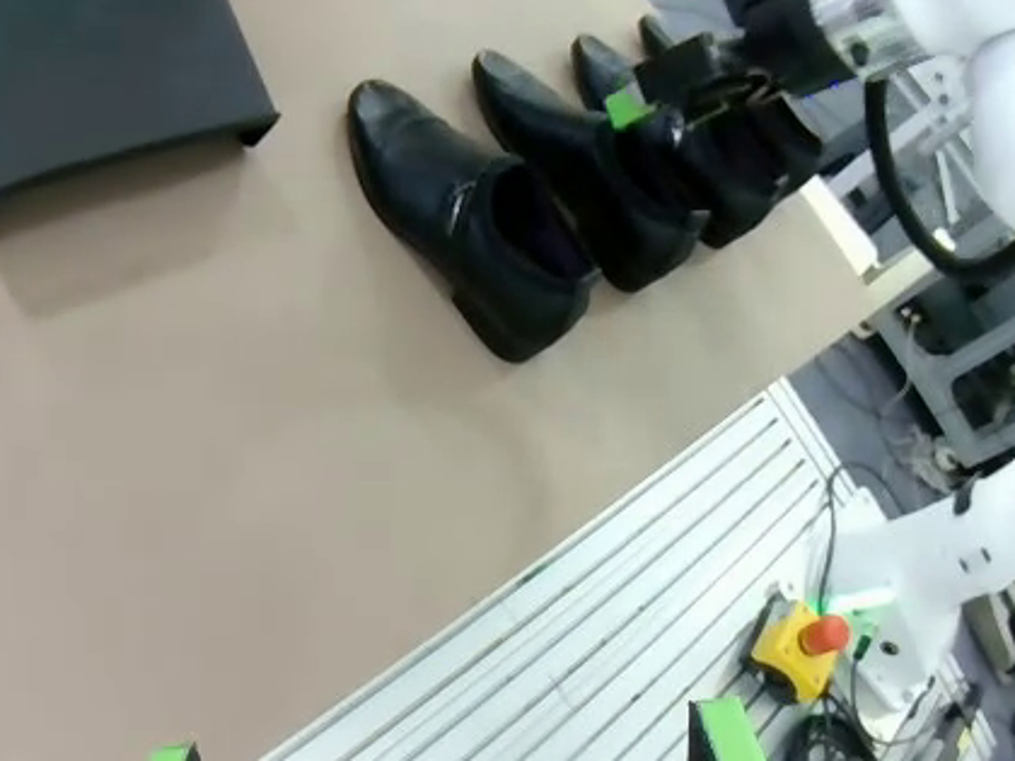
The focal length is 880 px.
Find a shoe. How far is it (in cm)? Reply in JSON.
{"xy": [472, 208], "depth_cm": 60.5}
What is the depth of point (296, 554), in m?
0.54
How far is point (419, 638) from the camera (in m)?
0.56
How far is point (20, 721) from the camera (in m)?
0.44
